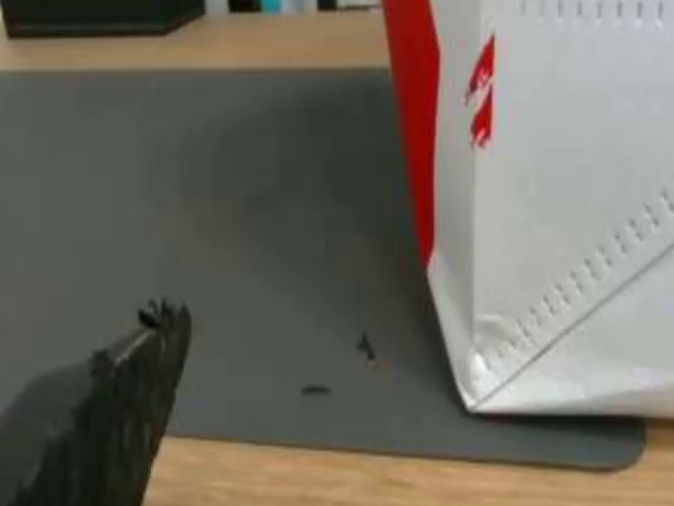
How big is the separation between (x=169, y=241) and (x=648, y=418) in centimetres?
23.6

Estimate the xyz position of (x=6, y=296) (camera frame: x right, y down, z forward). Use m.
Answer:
(-0.153, 0.016, 0.299)

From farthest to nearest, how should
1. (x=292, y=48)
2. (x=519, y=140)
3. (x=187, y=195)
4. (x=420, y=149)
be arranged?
(x=292, y=48) > (x=187, y=195) > (x=420, y=149) > (x=519, y=140)

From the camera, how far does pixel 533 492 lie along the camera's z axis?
19.2 cm

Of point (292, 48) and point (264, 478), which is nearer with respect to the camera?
point (264, 478)

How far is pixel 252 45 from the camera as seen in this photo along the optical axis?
0.66 metres

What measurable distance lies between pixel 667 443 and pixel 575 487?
3.8 centimetres

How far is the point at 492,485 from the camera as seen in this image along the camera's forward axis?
0.20 metres

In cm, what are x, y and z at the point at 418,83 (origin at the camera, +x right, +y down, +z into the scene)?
(2.8, -4.3, 21.1)

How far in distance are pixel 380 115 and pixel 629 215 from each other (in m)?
0.29

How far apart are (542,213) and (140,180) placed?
0.28 metres

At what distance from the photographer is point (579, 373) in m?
0.20

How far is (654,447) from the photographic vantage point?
199mm

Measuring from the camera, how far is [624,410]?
196 millimetres

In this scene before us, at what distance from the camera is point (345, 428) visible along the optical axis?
0.21 metres

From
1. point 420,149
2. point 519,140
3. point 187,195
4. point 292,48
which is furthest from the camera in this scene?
point 292,48

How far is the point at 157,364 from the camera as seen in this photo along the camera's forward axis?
116mm

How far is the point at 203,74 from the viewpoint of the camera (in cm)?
57.7

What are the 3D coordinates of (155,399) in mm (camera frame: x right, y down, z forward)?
(-33, 20, 114)

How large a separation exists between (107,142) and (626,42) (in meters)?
0.38

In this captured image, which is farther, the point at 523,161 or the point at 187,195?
the point at 187,195

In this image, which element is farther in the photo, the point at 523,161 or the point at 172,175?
the point at 172,175
